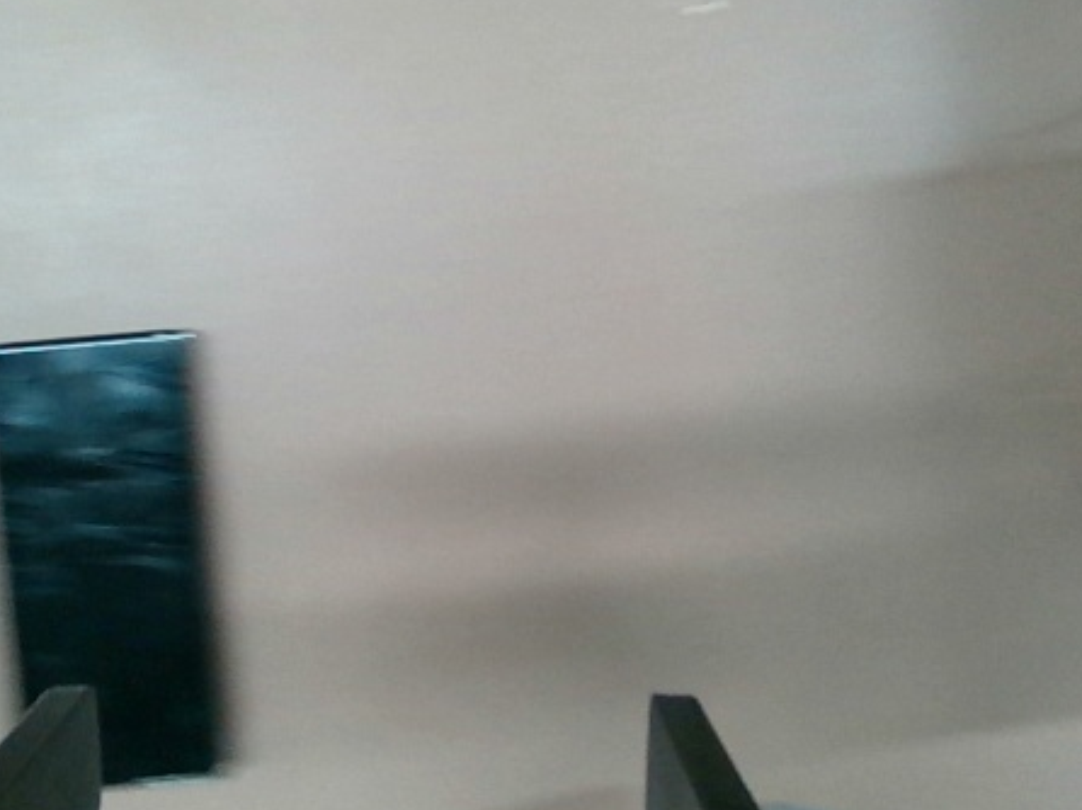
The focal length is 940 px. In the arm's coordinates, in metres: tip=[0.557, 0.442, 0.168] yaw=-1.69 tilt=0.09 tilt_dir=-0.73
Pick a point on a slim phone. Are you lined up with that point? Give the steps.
Slim phone: at (93, 415)
Spot straight below the gripper: (383, 524)
Offset right in the image ≈ -0.100 m
Offset up in the image ≈ 0.041 m
Image right, in the arm's axes = (cos(yaw), sin(yaw)) = (cos(-1.69), sin(-1.69)) = (-0.119, -0.993)
Image up, in the arm's axes = (-sin(yaw), cos(yaw)) = (0.993, -0.119)
Move = offset right × image right + offset up × image up = -0.100 × (-0.119, -0.993) + 0.041 × (0.993, -0.119) = (0.053, 0.094) m
New position = tip + move = (0.557, 0.442) + (0.053, 0.094) = (0.610, 0.536) m
Length of the move = √(0.053² + 0.094²) = 0.108 m
Lined up (within 0.02 m)? 0.108 ≥ 0.02, so no
